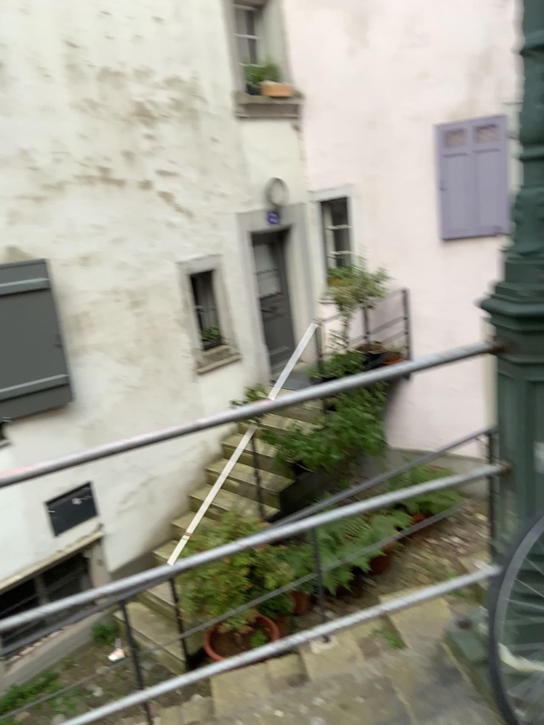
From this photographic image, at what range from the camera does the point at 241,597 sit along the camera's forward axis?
420cm

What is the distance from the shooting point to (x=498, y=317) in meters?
1.35

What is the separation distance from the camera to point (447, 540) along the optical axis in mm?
4059

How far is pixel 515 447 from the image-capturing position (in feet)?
4.74

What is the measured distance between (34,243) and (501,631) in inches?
175

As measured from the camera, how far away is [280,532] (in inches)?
62.7

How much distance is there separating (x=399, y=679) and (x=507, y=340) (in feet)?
3.33

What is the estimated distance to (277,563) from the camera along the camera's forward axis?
14.8ft

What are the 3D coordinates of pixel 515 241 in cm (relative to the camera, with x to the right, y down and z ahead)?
(54, -27, 134)

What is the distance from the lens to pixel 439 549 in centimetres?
392

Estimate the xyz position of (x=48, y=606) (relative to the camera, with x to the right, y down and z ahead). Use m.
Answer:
(-0.49, 0.53, 1.31)

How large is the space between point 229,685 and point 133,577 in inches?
90.9

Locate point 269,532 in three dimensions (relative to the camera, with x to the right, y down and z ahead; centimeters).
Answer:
(-1, 47, 163)

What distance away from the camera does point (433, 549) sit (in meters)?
3.96

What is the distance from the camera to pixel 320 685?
5.69 feet
